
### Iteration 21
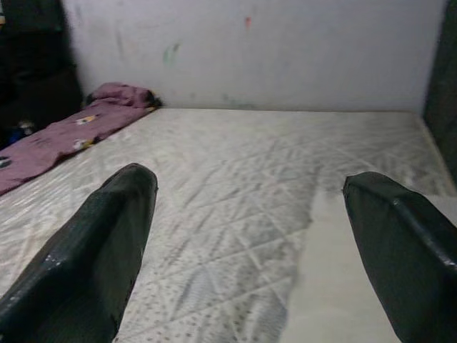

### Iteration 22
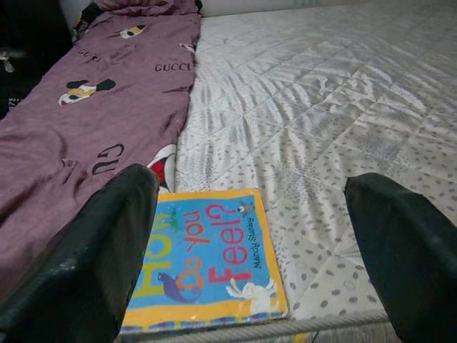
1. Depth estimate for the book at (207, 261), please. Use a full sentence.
Along the camera's viewing axis, the book at (207, 261) is 31.4 cm out.
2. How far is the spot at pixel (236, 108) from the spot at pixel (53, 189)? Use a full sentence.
The spot at pixel (236, 108) and the spot at pixel (53, 189) sit about 36.8 cm from each other.
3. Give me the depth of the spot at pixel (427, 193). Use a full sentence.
Measured from the camera, the spot at pixel (427, 193) is 38.2 cm away.
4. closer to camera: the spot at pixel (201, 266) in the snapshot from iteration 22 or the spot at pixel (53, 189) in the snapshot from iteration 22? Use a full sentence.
Out of the spot at pixel (201, 266) in the snapshot from iteration 22 and the spot at pixel (53, 189) in the snapshot from iteration 22, closest to the camera is the spot at pixel (201, 266) in the snapshot from iteration 22.
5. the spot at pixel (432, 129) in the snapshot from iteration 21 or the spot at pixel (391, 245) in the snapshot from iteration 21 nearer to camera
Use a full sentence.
Between the spot at pixel (432, 129) in the snapshot from iteration 21 and the spot at pixel (391, 245) in the snapshot from iteration 21, the one closer to the camera is the spot at pixel (391, 245) in the snapshot from iteration 21.
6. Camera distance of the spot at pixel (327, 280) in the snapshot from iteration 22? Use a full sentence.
From the lens, the spot at pixel (327, 280) in the snapshot from iteration 22 is about 30.1 cm away.
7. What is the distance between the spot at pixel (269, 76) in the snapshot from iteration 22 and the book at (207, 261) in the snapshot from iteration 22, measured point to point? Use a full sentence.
From the spot at pixel (269, 76) in the snapshot from iteration 22 to the book at (207, 261) in the snapshot from iteration 22 it is 54.2 cm.
